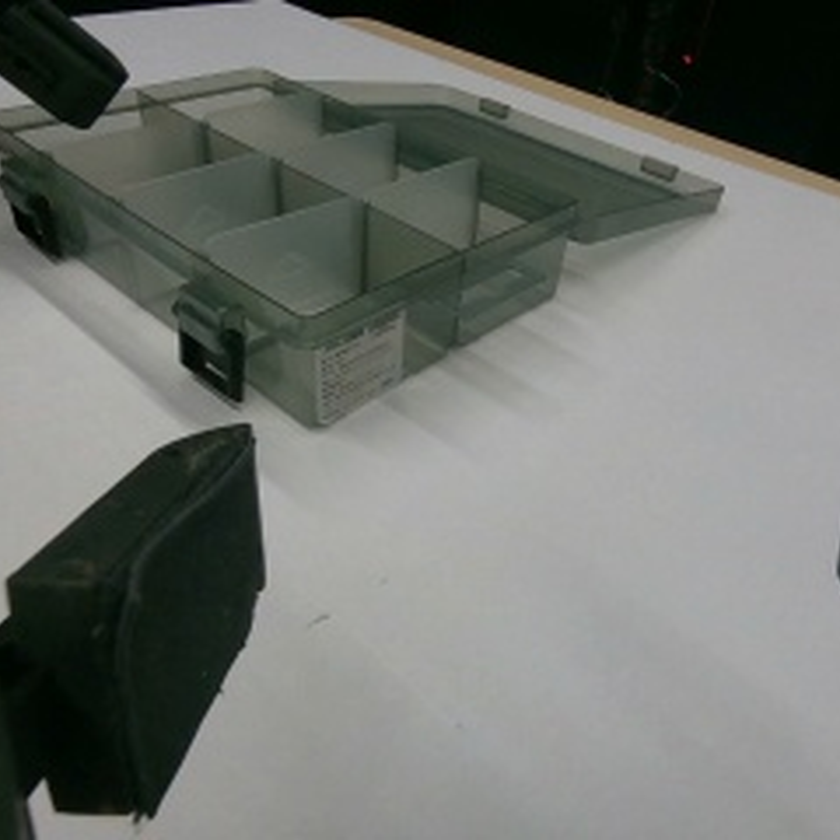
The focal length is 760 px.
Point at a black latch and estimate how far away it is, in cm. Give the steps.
Location: (208, 323)
Edge pixels: (203, 286), (218, 390)
Span in the image = sqrt((218 - 203)^2 + (390 - 286)^2) = 105 px
Actual span: about 3.2 cm
Distance from the camera = focal length * actual span / span in the image = 760 * 3.2 / 105 = 23.2 cm
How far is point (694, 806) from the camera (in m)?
0.154
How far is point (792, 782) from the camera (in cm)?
15.9
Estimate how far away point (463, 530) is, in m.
0.206
